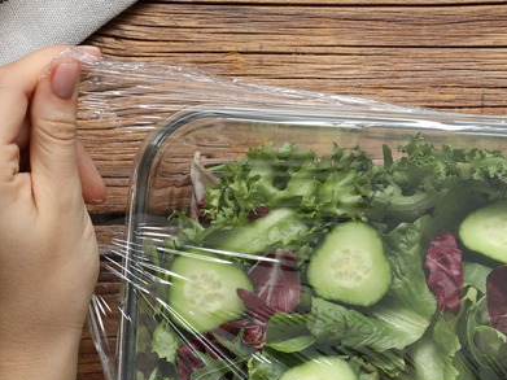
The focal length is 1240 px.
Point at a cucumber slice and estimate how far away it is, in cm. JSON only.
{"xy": [350, 266], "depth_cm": 50.0}
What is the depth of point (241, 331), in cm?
50.6
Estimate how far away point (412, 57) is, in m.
0.580
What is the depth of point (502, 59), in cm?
57.9
